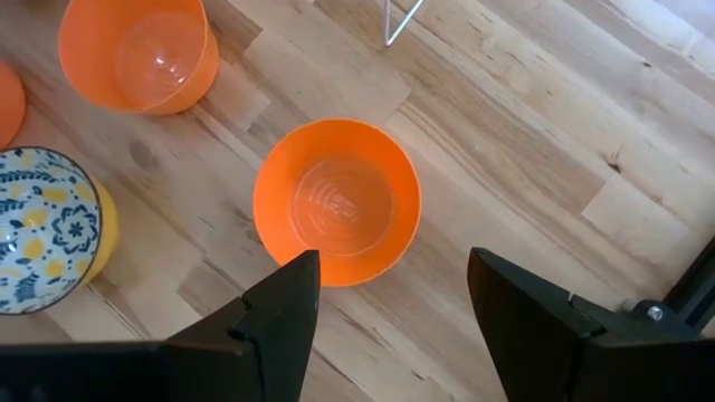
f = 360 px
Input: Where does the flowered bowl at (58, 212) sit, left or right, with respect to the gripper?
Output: left
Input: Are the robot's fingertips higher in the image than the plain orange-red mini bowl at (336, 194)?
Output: no
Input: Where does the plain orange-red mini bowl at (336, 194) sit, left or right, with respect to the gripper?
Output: left
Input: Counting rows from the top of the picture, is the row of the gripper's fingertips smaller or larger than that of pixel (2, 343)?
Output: smaller
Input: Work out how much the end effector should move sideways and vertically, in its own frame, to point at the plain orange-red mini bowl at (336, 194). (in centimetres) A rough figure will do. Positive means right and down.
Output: (-3, 4)
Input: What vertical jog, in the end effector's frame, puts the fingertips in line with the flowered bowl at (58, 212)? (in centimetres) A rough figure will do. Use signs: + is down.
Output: 6
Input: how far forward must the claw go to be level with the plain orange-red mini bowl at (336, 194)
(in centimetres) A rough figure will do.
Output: 19
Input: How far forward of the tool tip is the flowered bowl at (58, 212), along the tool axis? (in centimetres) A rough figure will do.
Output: 19
